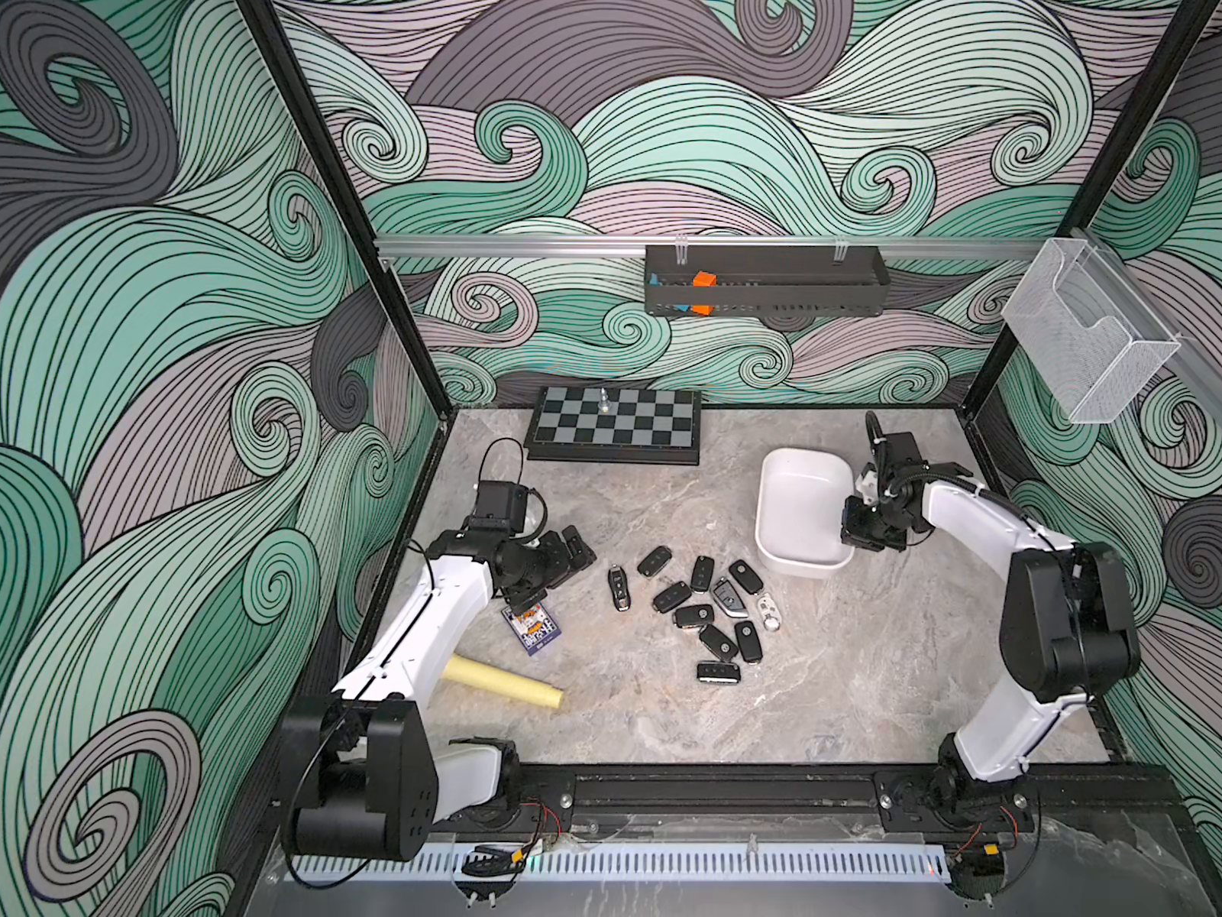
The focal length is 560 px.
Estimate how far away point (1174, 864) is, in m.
0.699
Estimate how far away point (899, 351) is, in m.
1.163
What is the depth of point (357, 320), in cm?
96.2
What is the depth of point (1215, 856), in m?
0.708
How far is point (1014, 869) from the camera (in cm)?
69.9
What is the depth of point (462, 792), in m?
0.572
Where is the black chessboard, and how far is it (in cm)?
(639, 426), 115.5 cm
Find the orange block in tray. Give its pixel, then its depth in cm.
(701, 278), 88.4 cm
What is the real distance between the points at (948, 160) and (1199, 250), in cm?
35.6
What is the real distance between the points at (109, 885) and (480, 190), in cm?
96.1
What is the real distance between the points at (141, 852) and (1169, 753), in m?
1.257
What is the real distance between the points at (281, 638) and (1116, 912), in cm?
115.8
